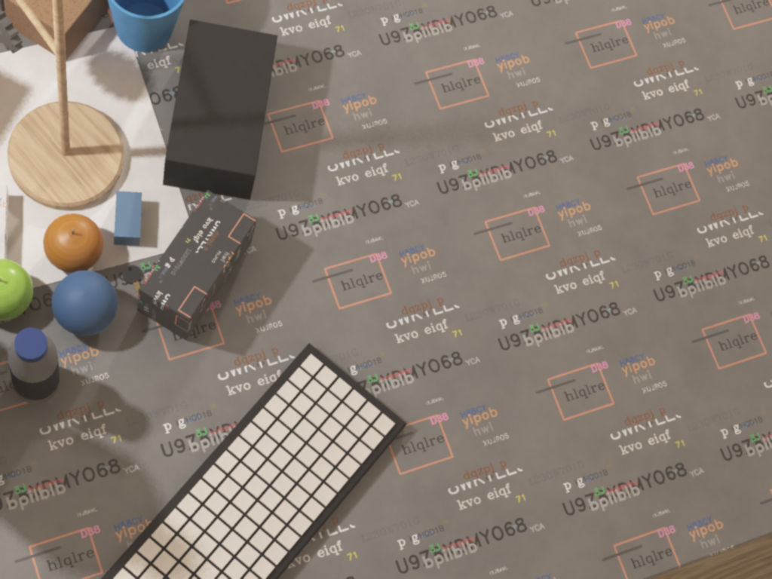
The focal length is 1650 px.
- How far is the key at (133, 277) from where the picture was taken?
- 1.69 m
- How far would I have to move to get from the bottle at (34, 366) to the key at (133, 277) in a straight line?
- 0.19 m
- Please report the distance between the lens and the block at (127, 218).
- 1.68 m
